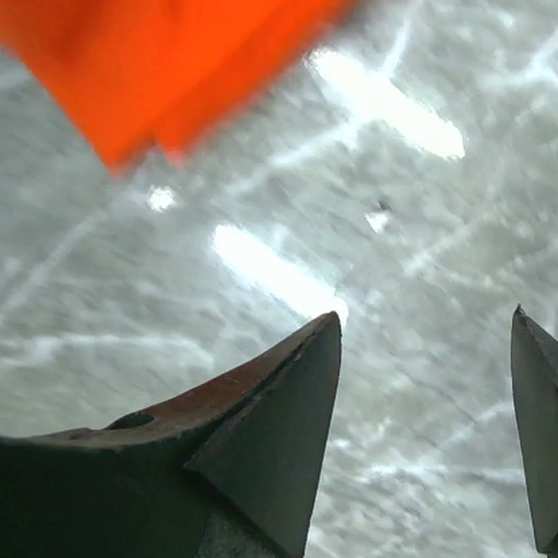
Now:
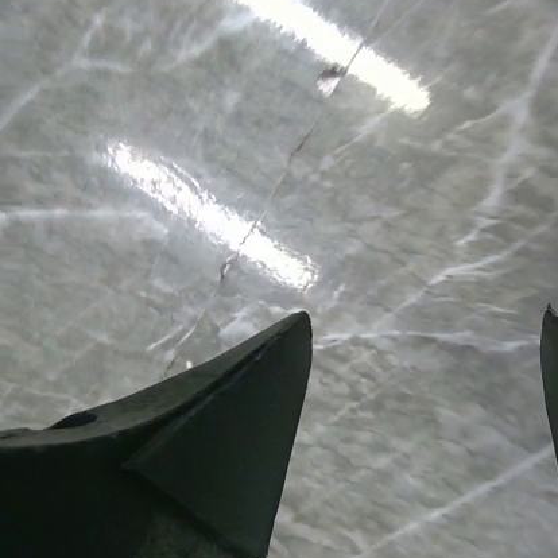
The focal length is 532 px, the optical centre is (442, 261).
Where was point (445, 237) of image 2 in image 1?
[495, 374]
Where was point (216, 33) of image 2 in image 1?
[266, 168]
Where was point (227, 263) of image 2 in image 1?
hidden
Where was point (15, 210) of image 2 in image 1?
[67, 336]
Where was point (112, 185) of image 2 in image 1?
[161, 313]
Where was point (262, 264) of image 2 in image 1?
hidden
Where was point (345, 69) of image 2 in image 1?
[394, 204]
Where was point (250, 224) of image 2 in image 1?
hidden
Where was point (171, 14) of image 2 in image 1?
[223, 150]
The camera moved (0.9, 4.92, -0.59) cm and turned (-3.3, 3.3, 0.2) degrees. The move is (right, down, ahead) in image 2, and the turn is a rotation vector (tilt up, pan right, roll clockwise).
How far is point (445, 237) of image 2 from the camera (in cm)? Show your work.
In image 1: (495, 374)
Lens distortion: small
Without the rotation = (495, 374) rotated by (3.3, -3.3, -0.2) degrees = (464, 342)
Parallax in y = 342 - 237 = 105 px
Pixels from centre = 342 - 261 = 81 px
Depth = (focal length * move down - pixels from centre * move ahead) / parallax = (532 * 4.92 - 81 * (-0.59)) / 105 = (2617.44 - (-47.79)) / 105 = 2665.23 / 105 = 25.4 cm
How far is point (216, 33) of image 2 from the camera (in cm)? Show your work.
In image 1: (266, 168)
Lens distortion: small
Without the rotation = (266, 168) rotated by (3.3, -3.3, -0.2) degrees = (229, 134)
Parallax in y = 134 - 33 = 101 px
Pixels from centre = 134 - 261 = -127 px
Depth = (focal length * move down - pixels from centre * move ahead) / parallax = (532 * 4.92 - (-127) * (-0.59)) / 101 = (2617.44 - 74.93) / 101 = 2542.51 / 101 = 25.2 cm
